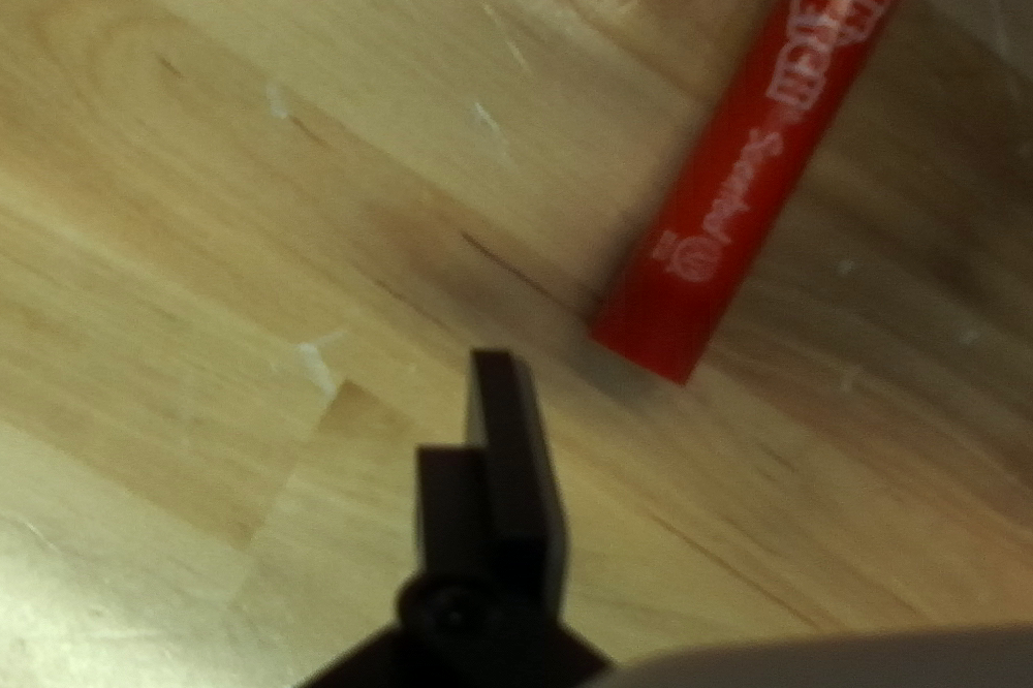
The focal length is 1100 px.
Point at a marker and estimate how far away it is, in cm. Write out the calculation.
Pixel: (777, 133)
Opposite edges: (732, 80), (824, 132)
Apparent size = √((824 - 732)² + (132 - 80)²) = 106 px
True size ≈ 1.7 cm
Depth = focal length · true size / apparent size = 1100 · 1.7 / 106 = 17.6 cm
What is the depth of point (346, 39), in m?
0.18
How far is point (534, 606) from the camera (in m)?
0.10
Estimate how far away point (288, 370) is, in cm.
18.7
